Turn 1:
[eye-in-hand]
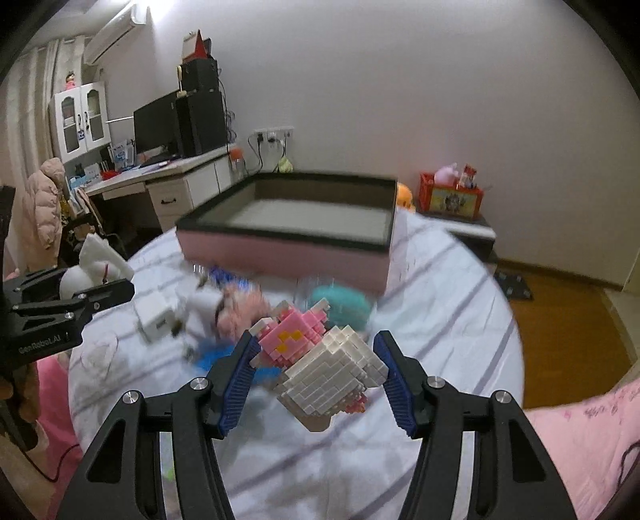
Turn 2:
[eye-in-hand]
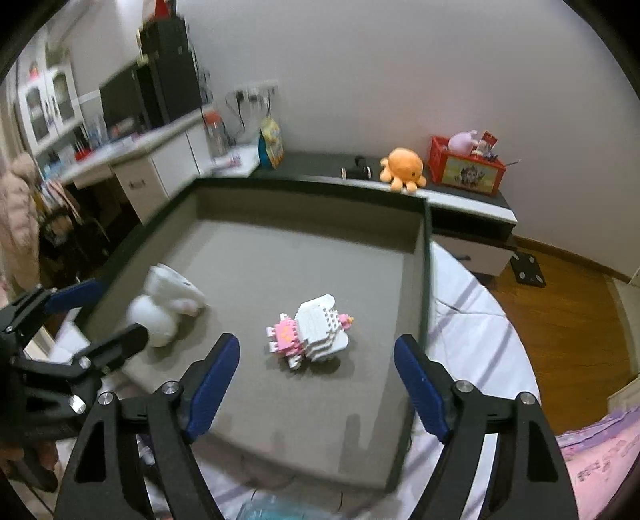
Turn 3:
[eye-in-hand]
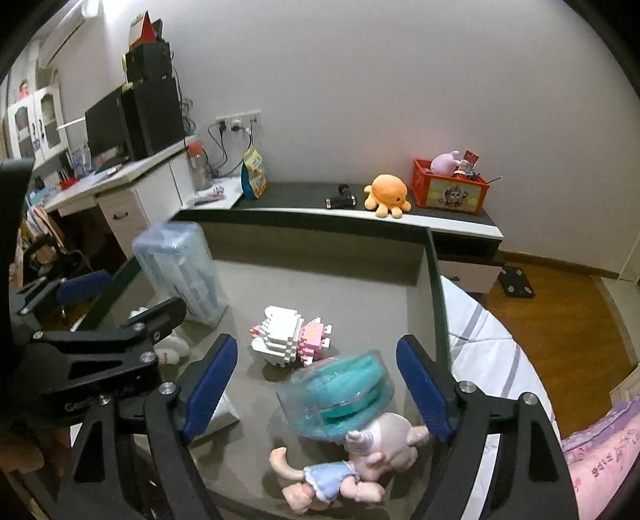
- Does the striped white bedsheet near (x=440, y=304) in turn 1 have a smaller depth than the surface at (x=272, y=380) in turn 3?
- no
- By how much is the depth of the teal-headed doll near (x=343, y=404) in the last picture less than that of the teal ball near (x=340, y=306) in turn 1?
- 8.3 cm
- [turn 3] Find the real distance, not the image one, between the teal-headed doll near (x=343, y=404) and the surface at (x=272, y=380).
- 7.5 cm
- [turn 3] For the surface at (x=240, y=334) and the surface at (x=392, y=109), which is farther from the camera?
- the surface at (x=392, y=109)
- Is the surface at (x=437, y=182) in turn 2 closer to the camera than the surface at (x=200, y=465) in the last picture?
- no
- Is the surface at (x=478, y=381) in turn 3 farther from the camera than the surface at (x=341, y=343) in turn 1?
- yes
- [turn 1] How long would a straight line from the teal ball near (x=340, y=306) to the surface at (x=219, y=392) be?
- 13.4 cm
